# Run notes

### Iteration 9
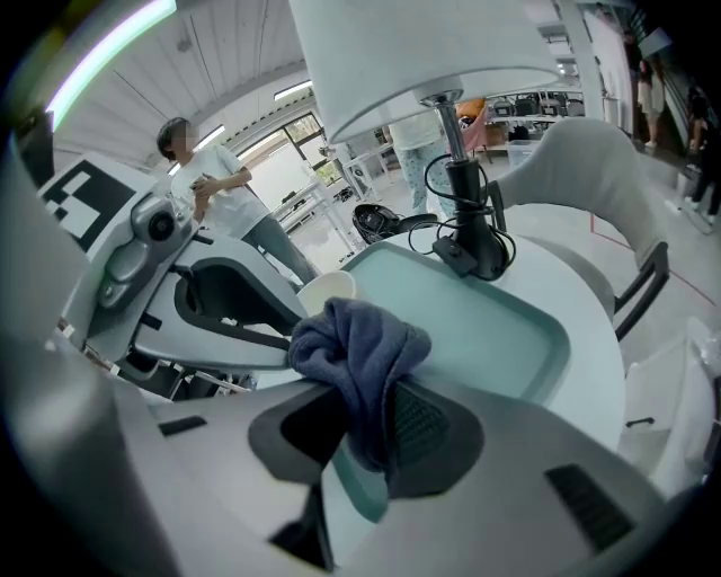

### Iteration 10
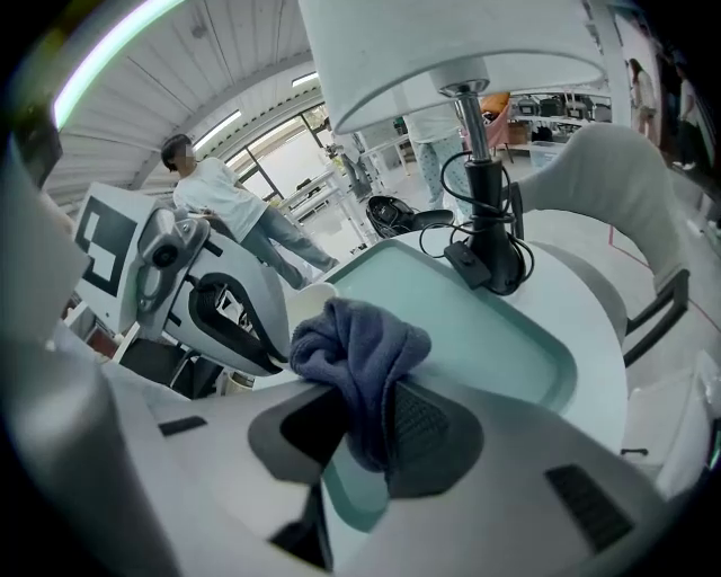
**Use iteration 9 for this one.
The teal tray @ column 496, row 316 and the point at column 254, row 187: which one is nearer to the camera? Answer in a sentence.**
Between the teal tray @ column 496, row 316 and the point at column 254, row 187, the one that comes first in depth is the teal tray @ column 496, row 316.

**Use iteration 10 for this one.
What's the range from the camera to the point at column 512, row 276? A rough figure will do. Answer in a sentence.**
The distance from the camera to the point at column 512, row 276 is 0.15 m.

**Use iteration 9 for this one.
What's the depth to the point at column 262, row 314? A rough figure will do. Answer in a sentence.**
Measured from the camera, the point at column 262, row 314 is 0.11 m away.

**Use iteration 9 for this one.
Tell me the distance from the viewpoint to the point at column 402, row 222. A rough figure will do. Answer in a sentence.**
The point at column 402, row 222 sits 1.48 m from the camera.

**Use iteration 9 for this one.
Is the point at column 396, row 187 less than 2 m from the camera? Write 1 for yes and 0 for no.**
0

